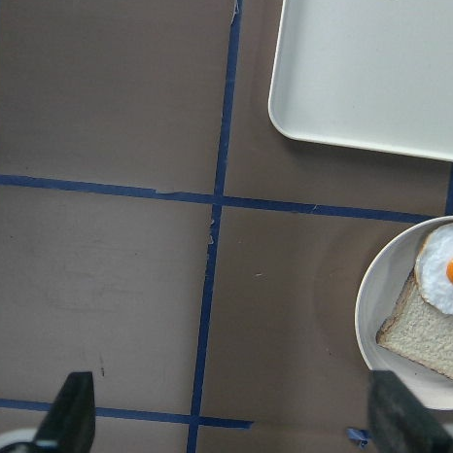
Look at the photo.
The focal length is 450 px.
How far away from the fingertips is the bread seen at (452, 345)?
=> Approximately 398 millimeters.
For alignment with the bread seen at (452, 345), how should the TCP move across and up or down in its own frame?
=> 251 millimeters right; 103 millimeters down.
